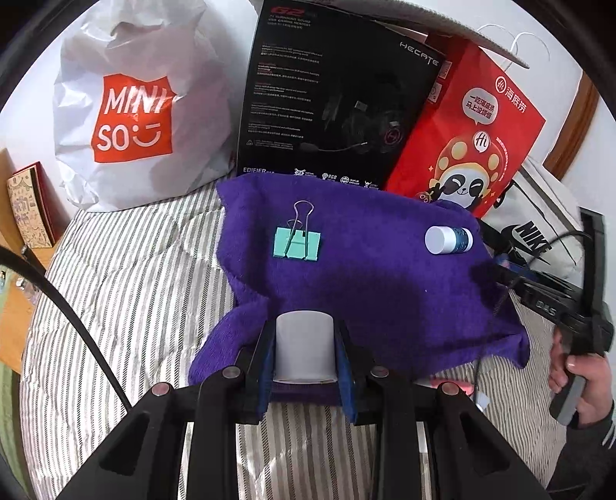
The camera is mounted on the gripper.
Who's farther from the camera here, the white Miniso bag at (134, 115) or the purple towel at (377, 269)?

purple towel

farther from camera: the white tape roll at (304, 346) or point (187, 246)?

point (187, 246)

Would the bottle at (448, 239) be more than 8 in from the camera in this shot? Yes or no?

Yes.

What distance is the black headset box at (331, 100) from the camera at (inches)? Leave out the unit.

8.3

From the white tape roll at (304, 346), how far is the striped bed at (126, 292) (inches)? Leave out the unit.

6.9

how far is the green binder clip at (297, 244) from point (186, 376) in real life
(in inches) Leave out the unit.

5.9

